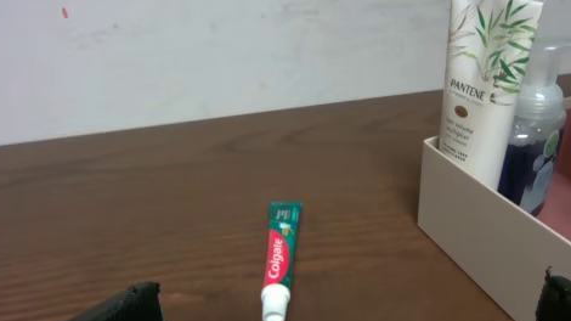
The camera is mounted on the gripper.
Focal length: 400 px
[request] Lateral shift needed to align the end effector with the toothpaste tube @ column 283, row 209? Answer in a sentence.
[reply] Taken left-right from the claw, the toothpaste tube @ column 283, row 209 is located 5.7 centimetres left.
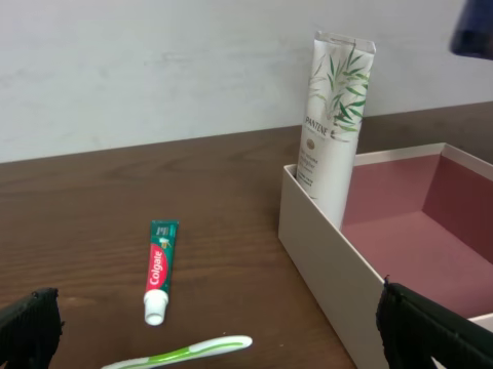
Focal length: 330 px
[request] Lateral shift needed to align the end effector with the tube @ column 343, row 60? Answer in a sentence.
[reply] Taken left-right from the claw, the tube @ column 343, row 60 is located 9.8 centimetres right.
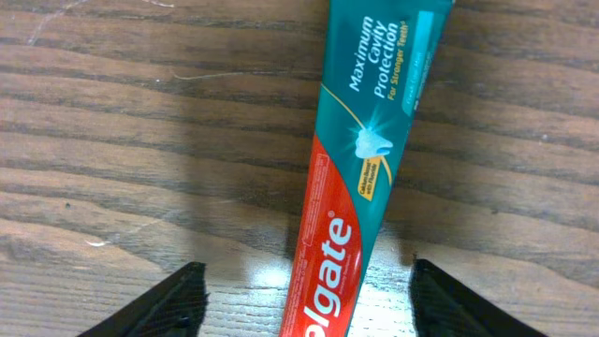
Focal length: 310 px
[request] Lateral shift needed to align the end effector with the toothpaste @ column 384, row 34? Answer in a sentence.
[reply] Taken left-right from the claw, the toothpaste @ column 384, row 34 is located 2.2 centimetres right.
